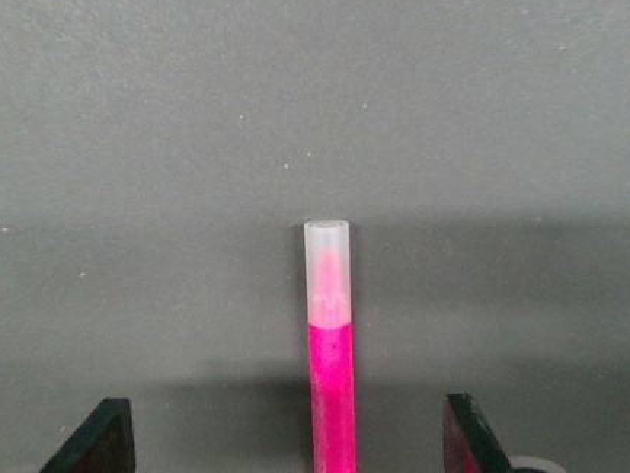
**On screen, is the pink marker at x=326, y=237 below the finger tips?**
No.

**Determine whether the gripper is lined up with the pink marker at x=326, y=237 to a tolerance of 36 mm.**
No.

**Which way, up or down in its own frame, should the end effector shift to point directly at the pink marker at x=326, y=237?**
Up.

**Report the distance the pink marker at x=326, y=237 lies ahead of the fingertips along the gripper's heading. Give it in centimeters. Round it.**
4 cm.

